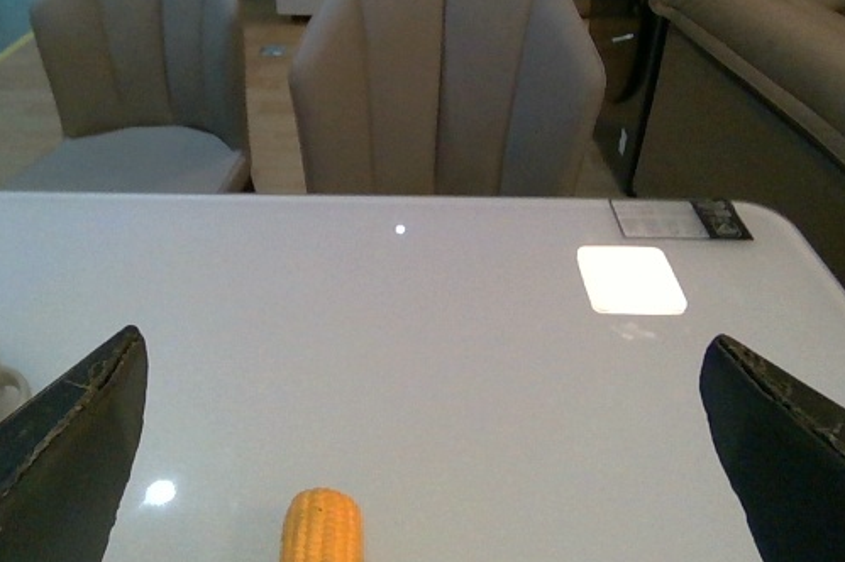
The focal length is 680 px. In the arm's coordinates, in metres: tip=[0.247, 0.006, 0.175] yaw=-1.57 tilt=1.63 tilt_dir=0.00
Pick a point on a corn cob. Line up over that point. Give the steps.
Corn cob: at (320, 547)
Spot straight below the gripper: below the picture
Gap right in the picture ~ -0.043 m
Gap up in the picture ~ 0.164 m
Picture right, in the arm's axes = (cos(yaw), sin(yaw)) = (cos(-1.57), sin(-1.57)) = (0.001, -1.000)
Picture up, in the arm's axes = (-sin(yaw), cos(yaw)) = (1.000, 0.001)
Move = gap right * picture right + gap up * picture up = -0.043 * (0.001, -1.000) + 0.164 * (1.000, 0.001) = (0.164, 0.043) m
Target = tip + move = (0.247, 0.006) + (0.164, 0.043) = (0.411, 0.049) m
Distance to move = sqrt(0.164**2 + 0.043**2) = 0.170 m
Lined up already (within 0.02 m)? 0.170 >= 0.02, so no
